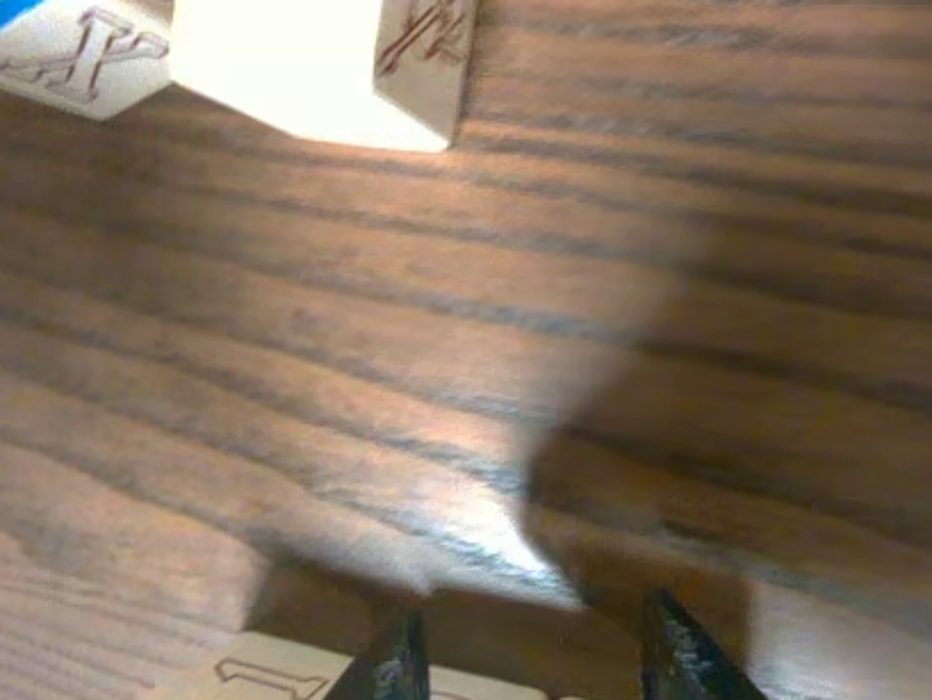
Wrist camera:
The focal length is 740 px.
to point at the block at x=333, y=58 how must the gripper move in left right and up down
left 2 cm and up 7 cm
What distance is the block at x=333, y=58 from the camera at?
roughly 9 cm
